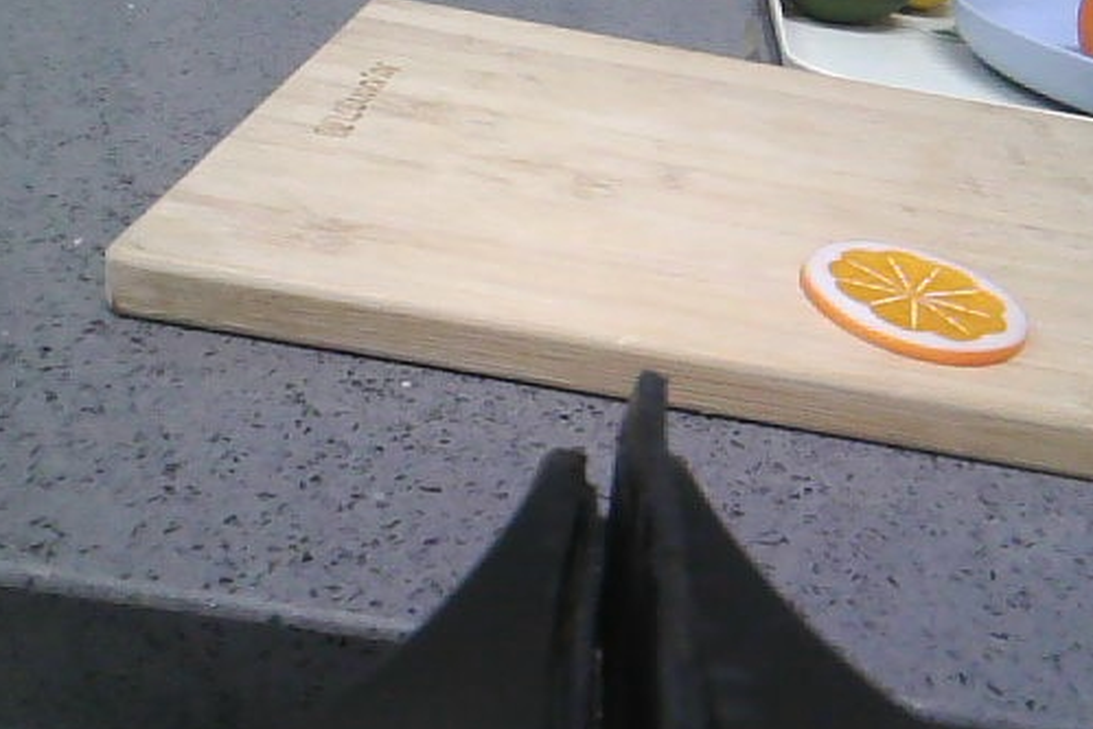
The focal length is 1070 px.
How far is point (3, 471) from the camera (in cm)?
20.3
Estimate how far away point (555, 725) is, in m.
0.07
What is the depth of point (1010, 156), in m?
0.41
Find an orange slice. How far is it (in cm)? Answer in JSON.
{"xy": [916, 303], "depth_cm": 27.8}
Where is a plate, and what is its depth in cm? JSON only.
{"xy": [1032, 44], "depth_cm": 49.6}
